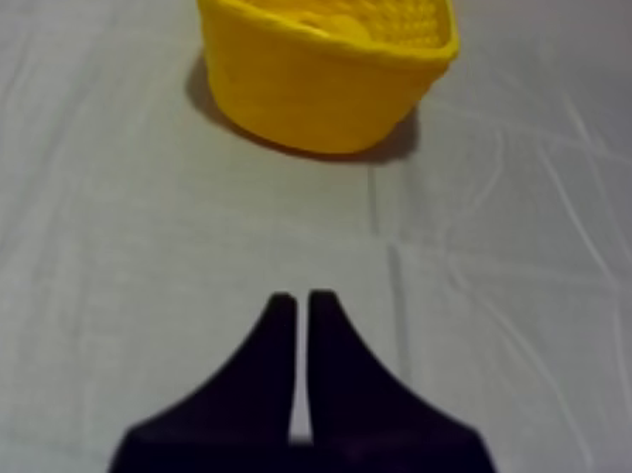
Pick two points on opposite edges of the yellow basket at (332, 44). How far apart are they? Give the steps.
Actual size: about 16.3 cm
Opposite edges: (205, 48), (457, 48)
Apparent size = 457 - 205 = 252 px
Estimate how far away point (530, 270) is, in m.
0.381
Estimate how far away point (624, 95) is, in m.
0.656
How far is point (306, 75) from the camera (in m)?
0.325
